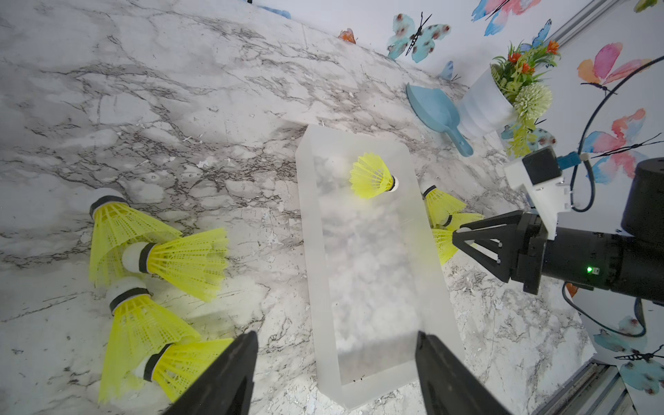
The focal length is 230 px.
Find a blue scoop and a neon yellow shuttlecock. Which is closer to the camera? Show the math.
Blue scoop: pixel (432, 104), depth ≈ 55.4 cm
Neon yellow shuttlecock: pixel (372, 180), depth ≈ 33.2 cm
Compare the depths: 33.2 < 55.4
Closer to the camera: neon yellow shuttlecock
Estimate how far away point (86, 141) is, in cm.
22.8
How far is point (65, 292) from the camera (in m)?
0.187
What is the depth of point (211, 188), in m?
0.266
